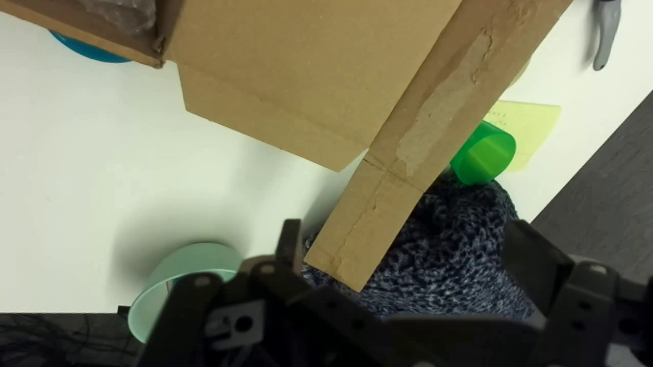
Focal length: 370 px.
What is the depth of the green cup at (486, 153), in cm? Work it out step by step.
Actual size ≈ 7.8 cm
Opposite edges: (463, 184), (504, 131)
Size in the image = √((504 - 463)² + (184 - 131)²) = 67 px
Depth = focal length × actual size / size in the image = 370 × 7.8 / 67 = 43.1 cm
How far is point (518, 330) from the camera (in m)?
0.092
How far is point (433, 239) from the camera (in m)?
0.443
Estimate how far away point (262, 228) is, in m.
0.514
